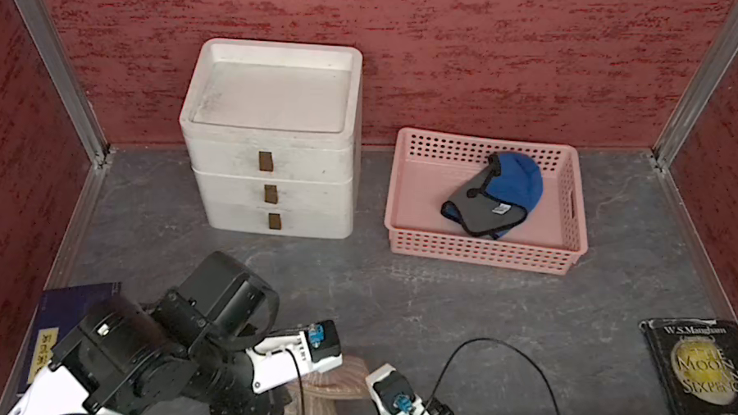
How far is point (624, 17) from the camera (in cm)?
103.4
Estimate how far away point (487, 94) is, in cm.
116.4
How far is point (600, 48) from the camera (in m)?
1.080
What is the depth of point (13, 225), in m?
0.984
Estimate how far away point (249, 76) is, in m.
1.015
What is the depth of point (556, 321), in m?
0.994
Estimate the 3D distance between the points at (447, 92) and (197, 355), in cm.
79.6
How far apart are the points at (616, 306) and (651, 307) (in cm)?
5.9
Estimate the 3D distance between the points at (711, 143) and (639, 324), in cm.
40.5
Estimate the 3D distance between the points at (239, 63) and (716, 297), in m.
0.946
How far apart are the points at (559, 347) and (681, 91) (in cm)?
58.0
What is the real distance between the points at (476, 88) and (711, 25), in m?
0.417
